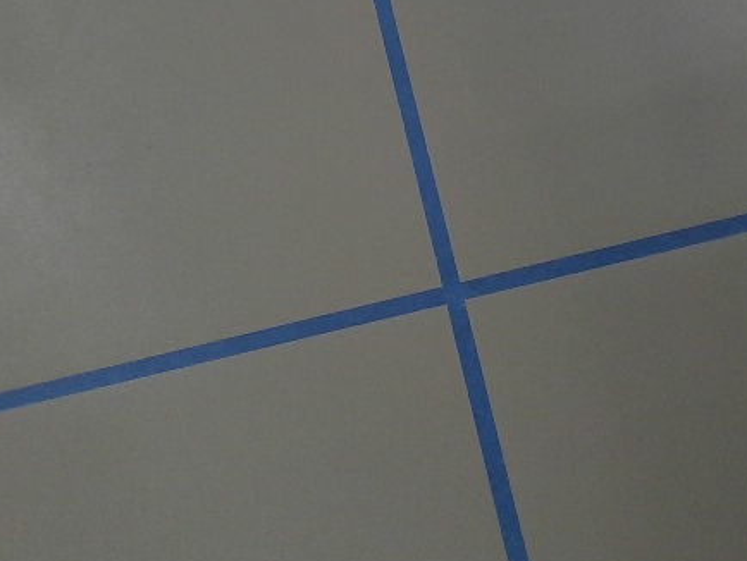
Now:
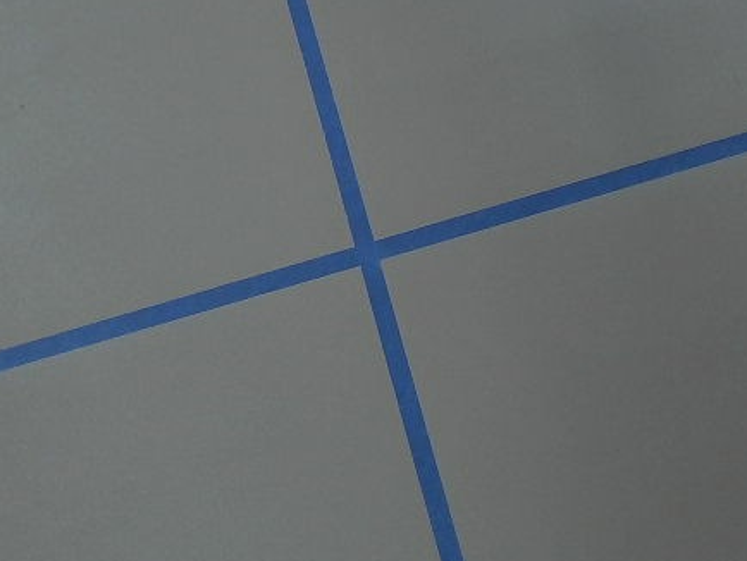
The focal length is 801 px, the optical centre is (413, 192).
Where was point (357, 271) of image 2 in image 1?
[443, 309]
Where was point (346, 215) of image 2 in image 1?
[435, 258]
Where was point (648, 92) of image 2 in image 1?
[718, 157]
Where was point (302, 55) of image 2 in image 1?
[399, 111]
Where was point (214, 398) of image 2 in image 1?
[308, 420]
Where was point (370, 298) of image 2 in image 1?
[455, 335]
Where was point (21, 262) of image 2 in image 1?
[139, 285]
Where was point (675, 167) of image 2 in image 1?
[743, 228]
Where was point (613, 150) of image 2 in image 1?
[685, 210]
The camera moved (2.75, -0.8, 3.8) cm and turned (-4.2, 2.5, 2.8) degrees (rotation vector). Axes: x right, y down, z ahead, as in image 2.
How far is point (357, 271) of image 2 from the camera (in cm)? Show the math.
Match in image 1: (443, 309)
Lens distortion: small
Without the rotation = (443, 309) rotated by (4.2, -2.5, -2.8) degrees = (412, 249)
Disparity in x = 412 - 357 = 55 px
Pixels from centre = 412 - 413 = -1 px
Depth = (focal length × move right - pixels from centre × move ahead) / disparity = (801 × 2.75 - (-1) × 3.8) / 55 = (2202.75 - (-3.8)) / 55 = 2206.55 / 55 = 40.1 cm
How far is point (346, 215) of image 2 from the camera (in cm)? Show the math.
Match in image 1: (435, 258)
Lens distortion: small
Without the rotation = (435, 258) rotated by (4.2, -2.5, -2.8) degrees = (402, 199)
Disparity in x = 402 - 346 = 56 px
Pixels from centre = 402 - 413 = -11 px
Depth = (focal length × move right - pixels from centre × move ahead) / disparity = (801 × 2.75 - (-11) × 3.8) / 56 = (2202.75 - (-41.8)) / 56 = 2244.55 / 56 = 40.1 cm
